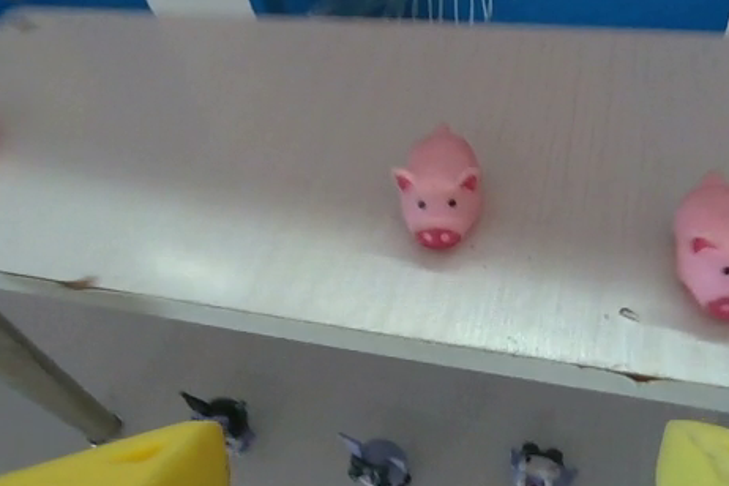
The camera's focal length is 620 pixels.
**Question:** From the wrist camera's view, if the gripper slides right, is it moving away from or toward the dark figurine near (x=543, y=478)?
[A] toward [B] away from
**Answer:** [A] toward

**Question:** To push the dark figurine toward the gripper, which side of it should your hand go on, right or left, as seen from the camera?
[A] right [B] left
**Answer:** [A] right

